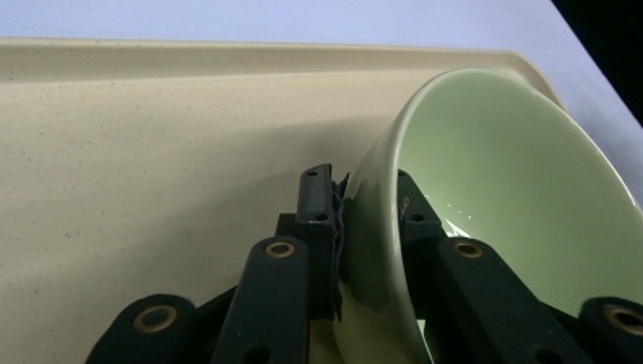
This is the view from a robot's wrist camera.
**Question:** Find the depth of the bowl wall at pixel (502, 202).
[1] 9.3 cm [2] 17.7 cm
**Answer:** [2] 17.7 cm

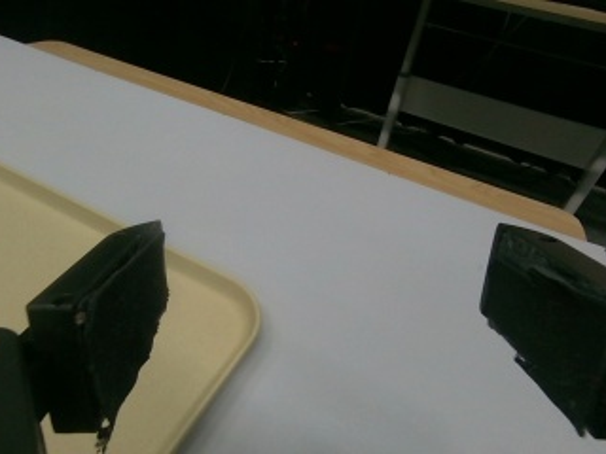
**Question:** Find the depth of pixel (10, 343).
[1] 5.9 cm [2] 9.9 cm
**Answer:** [1] 5.9 cm

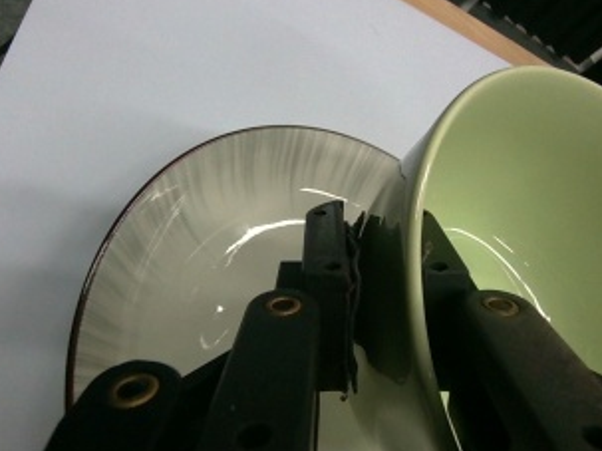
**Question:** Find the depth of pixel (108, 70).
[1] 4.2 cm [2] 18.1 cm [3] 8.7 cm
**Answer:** [2] 18.1 cm

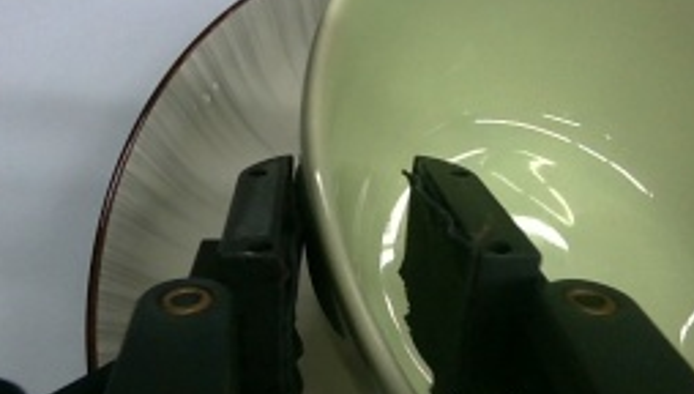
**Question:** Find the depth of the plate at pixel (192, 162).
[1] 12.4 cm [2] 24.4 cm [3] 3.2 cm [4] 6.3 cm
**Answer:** [1] 12.4 cm

